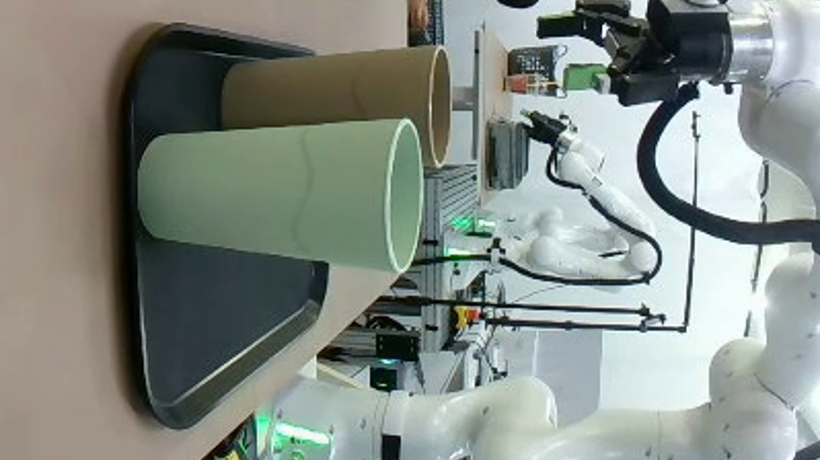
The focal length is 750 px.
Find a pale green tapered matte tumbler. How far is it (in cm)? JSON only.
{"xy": [329, 194], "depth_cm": 37.0}
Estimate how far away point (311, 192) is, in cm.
37.3
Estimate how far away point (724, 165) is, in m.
3.292
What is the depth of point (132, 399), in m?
0.431
